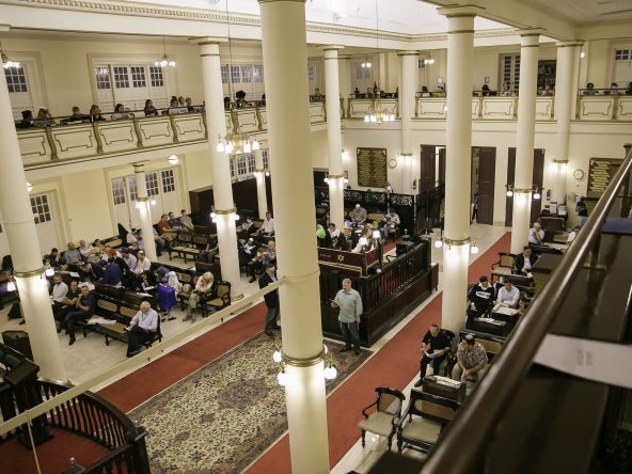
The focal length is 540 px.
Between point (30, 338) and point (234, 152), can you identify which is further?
point (234, 152)

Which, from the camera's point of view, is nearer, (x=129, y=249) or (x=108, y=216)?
(x=129, y=249)

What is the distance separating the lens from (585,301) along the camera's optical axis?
1.92 meters

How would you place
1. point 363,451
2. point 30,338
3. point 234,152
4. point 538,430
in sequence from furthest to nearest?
1. point 234,152
2. point 30,338
3. point 363,451
4. point 538,430

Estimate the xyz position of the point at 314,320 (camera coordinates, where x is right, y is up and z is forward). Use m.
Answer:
(-0.02, -1.01, 6.53)

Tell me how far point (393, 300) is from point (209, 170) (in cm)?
1301

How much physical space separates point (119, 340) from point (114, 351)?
31 centimetres

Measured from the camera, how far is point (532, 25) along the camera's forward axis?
41.9ft

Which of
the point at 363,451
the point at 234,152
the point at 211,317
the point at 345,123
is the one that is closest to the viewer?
the point at 211,317

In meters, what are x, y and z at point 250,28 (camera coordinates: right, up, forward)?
(-1.61, 5.13, 13.35)

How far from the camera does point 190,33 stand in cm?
1228

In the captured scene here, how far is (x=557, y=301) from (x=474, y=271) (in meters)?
16.0

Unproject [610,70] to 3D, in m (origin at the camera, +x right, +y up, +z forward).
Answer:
(11.18, 6.31, 20.19)

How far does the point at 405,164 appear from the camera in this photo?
22229 millimetres

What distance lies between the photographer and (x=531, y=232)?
612 inches

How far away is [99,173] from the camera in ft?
62.8

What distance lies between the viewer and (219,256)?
1553 cm

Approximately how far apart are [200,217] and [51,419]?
44.0 feet

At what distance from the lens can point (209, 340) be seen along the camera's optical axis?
12.7m

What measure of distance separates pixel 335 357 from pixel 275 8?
7814 mm

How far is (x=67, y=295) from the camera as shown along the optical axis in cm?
1401

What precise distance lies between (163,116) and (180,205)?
7.33m

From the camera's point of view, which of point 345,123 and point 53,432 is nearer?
point 53,432
